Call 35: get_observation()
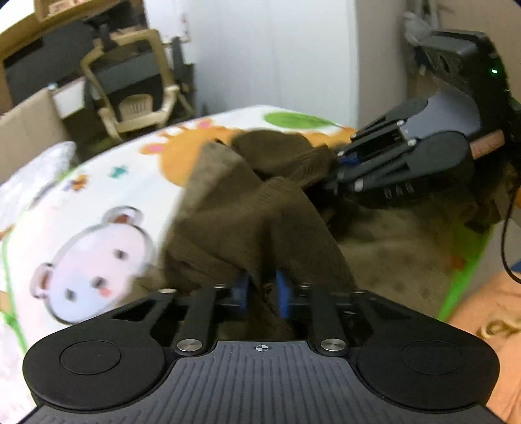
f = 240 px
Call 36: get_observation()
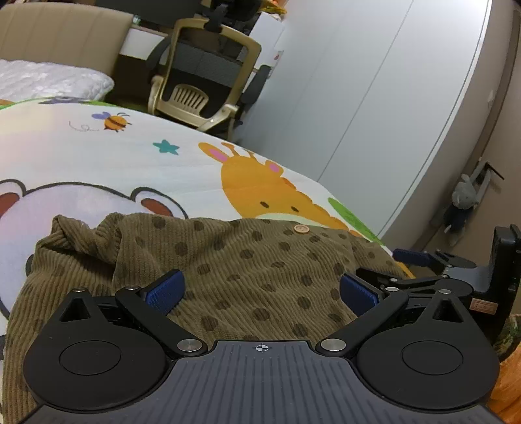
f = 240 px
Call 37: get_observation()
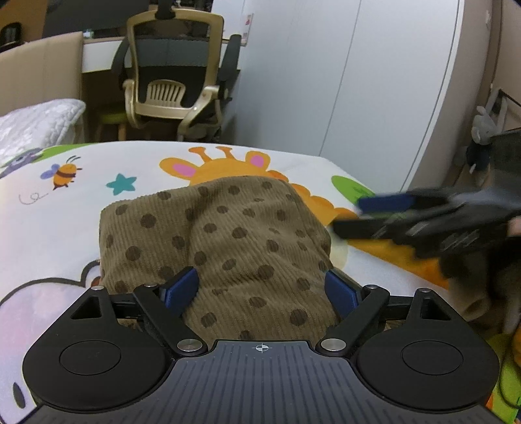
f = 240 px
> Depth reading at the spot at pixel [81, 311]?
70 millimetres
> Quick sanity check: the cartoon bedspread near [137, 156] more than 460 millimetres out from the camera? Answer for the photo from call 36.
no
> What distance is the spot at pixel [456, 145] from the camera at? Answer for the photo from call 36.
683 millimetres
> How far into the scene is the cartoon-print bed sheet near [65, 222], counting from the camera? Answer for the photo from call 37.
208 millimetres
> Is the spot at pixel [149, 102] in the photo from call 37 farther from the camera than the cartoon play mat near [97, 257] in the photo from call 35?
yes
